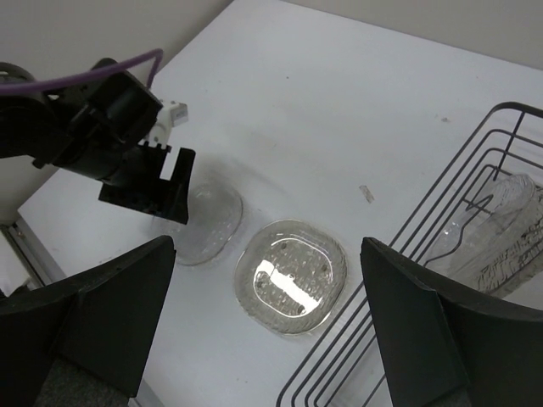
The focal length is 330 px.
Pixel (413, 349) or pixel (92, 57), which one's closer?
Pixel (413, 349).
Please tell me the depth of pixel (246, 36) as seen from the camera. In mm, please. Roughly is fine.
711 mm.
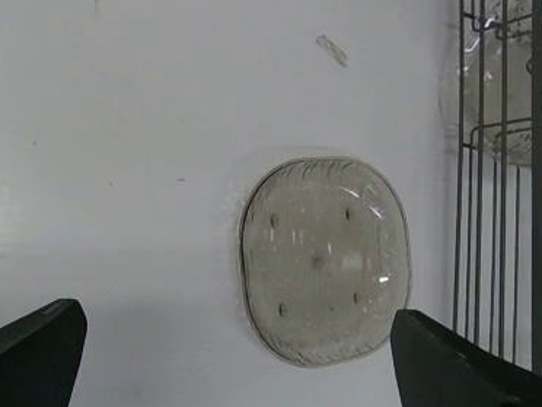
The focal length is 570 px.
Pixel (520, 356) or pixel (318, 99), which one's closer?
Pixel (318, 99).
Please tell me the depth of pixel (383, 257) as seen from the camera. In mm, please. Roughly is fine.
444 mm.
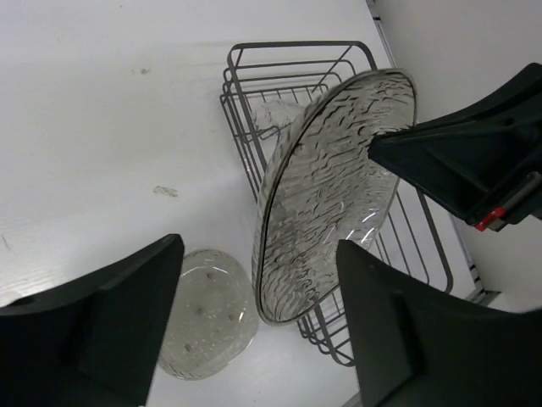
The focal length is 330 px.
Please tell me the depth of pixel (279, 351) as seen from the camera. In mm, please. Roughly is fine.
465 mm.
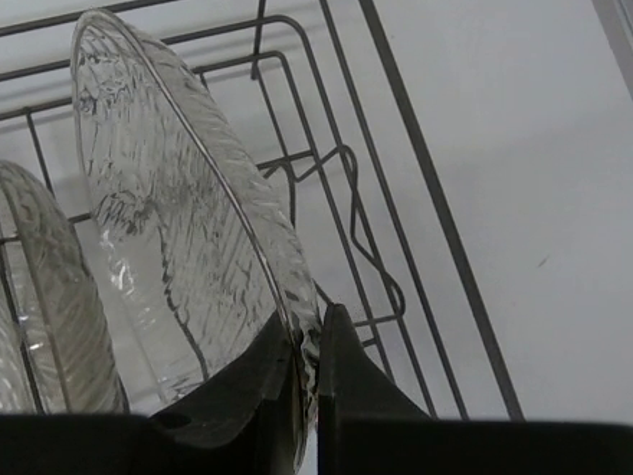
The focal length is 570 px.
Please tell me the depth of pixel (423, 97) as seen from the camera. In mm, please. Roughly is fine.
356 mm.
